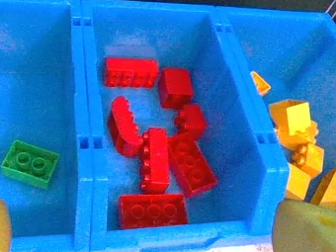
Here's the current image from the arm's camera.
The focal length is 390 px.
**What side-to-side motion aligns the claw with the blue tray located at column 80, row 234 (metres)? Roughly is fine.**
left 0.05 metres

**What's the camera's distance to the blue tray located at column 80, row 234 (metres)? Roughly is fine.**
0.30 metres

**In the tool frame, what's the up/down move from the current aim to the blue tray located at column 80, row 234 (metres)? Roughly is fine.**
down 0.17 metres

